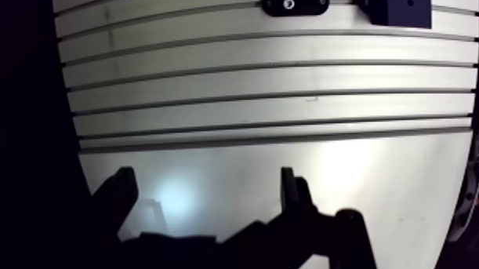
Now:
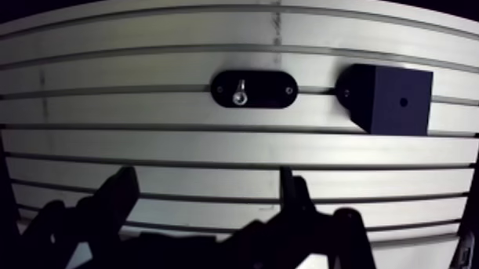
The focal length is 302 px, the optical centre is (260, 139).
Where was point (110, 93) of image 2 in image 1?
[173, 16]
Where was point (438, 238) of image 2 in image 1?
[455, 129]
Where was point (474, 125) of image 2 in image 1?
[473, 31]
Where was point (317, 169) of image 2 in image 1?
[347, 64]
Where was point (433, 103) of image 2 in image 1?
[435, 10]
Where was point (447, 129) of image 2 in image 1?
[450, 33]
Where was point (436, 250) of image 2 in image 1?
[455, 140]
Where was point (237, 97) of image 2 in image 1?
[286, 3]
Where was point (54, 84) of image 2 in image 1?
[119, 16]
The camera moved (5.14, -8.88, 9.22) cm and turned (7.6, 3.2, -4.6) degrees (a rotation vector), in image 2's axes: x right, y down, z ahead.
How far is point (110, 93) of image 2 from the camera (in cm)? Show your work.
Same point in image 1: (173, 16)
Lens distortion: too large to triangulate
Depth by eye ≈ 36.7 cm
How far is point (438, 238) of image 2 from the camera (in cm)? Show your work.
Same point in image 1: (455, 129)
Lens distortion: too large to triangulate
Depth by eye ≈ 42.3 cm
